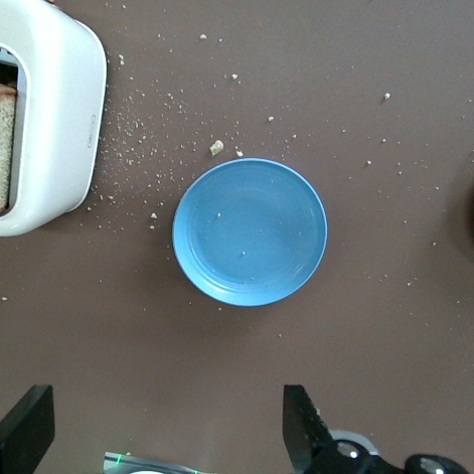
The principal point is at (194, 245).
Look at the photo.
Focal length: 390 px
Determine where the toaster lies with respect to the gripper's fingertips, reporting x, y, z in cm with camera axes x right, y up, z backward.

[-13.0, 23.0, -15.5]

